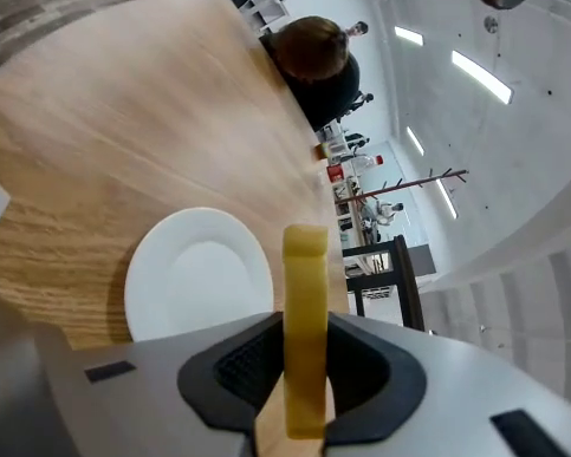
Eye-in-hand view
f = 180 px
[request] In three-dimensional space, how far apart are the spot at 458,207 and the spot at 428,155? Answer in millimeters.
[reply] Just about 2210 millimeters.
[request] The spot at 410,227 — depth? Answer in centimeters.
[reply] The camera is 508.2 centimeters from the spot at 410,227.
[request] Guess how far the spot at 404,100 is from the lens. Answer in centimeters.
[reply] Somewhere near 445.0 centimeters.
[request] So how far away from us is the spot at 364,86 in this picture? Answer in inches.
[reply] It's about 176.8 inches away.
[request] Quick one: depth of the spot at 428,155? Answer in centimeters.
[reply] 504.6 centimeters, roughly.
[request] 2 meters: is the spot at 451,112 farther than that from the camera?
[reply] yep
